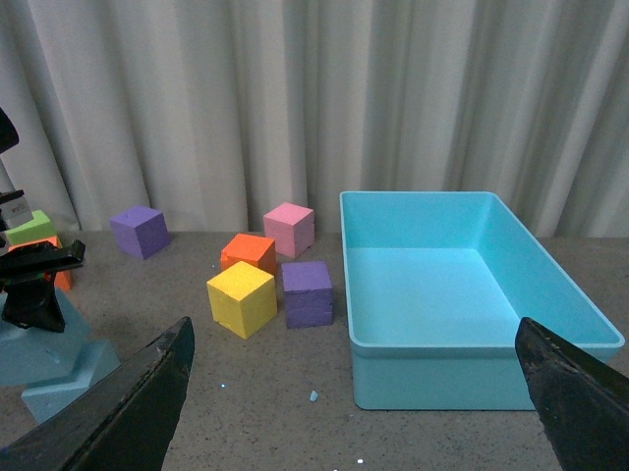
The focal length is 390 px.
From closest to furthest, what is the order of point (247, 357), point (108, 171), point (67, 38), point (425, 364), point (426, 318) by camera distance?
1. point (425, 364)
2. point (247, 357)
3. point (426, 318)
4. point (67, 38)
5. point (108, 171)

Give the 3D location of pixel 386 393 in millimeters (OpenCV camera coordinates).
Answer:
(67, 144, 365)

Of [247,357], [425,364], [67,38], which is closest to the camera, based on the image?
[425,364]

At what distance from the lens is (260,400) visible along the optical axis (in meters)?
0.40

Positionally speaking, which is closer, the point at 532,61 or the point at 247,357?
the point at 247,357

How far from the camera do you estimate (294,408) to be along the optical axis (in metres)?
0.39

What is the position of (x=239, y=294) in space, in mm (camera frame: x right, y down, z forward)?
(-86, 62, 447)

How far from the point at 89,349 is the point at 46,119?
17.57 inches

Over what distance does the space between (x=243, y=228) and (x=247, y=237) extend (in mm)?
164

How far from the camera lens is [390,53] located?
1.959ft

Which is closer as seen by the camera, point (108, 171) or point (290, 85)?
point (290, 85)

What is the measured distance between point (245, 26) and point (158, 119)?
7.77 inches

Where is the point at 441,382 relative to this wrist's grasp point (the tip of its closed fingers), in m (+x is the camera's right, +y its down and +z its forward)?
(0.106, 0.105, 0.249)

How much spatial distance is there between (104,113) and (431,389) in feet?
1.92

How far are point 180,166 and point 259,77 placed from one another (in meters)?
0.20

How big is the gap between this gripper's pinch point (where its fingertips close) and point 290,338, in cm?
38.5

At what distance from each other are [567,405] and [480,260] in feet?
1.86

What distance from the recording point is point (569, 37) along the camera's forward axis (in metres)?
0.57

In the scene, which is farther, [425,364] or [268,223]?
[268,223]

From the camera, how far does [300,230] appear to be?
62.6cm

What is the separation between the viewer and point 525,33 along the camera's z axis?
0.56 meters

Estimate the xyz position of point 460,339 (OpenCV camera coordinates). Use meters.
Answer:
(0.174, 0.118, 0.466)

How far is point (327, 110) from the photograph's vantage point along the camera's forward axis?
64.7cm

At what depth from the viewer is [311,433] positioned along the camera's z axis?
36.5 cm

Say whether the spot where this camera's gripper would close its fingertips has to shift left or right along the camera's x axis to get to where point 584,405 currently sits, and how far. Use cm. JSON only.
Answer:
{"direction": "right", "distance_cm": 4.6}

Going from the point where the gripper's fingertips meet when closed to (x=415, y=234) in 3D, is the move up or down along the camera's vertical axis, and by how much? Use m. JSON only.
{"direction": "up", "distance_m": 0.033}

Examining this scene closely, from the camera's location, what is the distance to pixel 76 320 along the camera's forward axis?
13.28 inches
